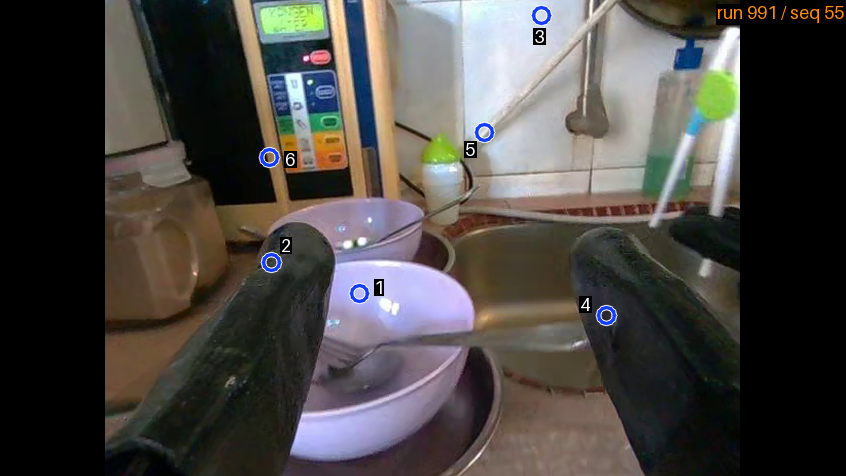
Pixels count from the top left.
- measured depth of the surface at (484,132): 60.1 centimeters
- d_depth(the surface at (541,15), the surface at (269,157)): 11.3 centimeters
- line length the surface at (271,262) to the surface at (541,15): 59.5 centimeters
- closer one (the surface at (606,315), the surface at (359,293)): the surface at (606,315)
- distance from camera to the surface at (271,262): 8.1 centimeters
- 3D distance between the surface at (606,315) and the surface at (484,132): 54.5 centimeters
